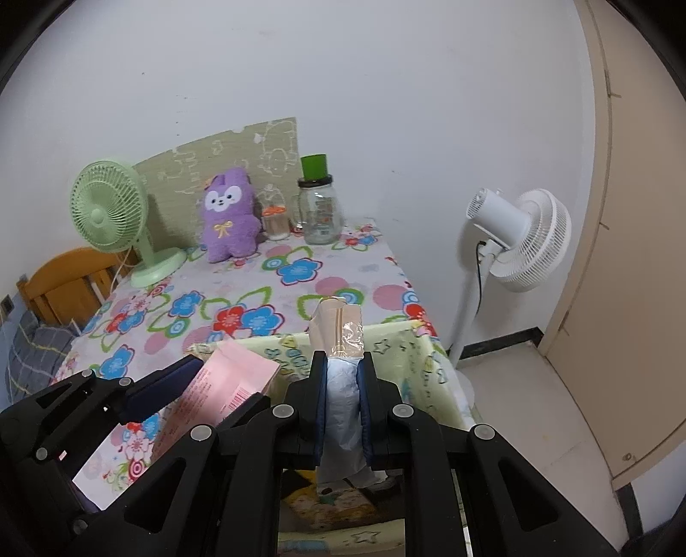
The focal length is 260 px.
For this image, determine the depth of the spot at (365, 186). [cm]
63.3 centimeters
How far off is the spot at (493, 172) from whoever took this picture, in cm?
62.4 centimeters
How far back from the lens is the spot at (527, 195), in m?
0.549 meters
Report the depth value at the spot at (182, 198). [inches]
23.0 inches
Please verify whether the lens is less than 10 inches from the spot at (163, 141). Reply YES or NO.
NO
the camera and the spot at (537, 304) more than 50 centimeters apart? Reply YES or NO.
YES
